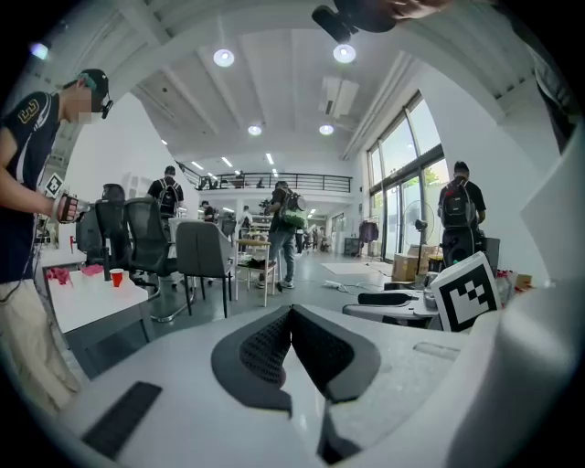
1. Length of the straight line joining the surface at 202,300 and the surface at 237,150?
6.43 metres
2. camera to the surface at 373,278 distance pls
2.31 metres
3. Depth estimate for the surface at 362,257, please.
4.59 metres
